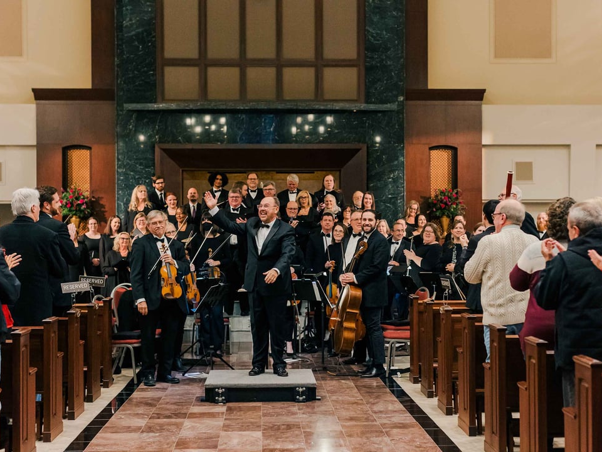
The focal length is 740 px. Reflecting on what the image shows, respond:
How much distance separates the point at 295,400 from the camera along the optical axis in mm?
6410

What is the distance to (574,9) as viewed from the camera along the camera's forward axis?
1394 centimetres

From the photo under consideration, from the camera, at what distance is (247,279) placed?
272 inches

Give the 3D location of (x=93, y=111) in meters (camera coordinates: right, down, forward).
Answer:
(-3.65, -2.01, 12.91)

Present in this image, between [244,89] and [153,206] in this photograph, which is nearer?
[153,206]

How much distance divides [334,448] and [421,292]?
10.4ft

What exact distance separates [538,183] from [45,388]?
1090 centimetres

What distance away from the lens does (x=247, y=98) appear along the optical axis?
41.8 feet

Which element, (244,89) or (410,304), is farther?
(244,89)

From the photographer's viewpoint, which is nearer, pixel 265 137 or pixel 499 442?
pixel 499 442

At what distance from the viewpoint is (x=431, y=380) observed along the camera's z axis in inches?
266

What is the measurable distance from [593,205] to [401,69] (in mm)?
9562

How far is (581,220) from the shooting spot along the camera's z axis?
369 cm

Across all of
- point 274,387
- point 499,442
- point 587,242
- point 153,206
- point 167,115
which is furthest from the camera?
point 167,115

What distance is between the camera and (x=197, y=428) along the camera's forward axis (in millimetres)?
5506

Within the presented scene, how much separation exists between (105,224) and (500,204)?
9.08 metres

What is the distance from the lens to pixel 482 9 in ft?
45.8

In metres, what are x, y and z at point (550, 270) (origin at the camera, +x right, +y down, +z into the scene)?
(1.25, 0.23, 3.74)

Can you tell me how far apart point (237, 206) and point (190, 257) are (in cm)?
86

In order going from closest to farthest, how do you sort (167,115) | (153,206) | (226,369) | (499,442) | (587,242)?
(587,242)
(499,442)
(226,369)
(153,206)
(167,115)

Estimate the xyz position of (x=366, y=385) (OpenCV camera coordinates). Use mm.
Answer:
(634, 1540, 7162)

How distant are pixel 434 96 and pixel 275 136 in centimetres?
296

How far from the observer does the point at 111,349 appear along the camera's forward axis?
7.30m
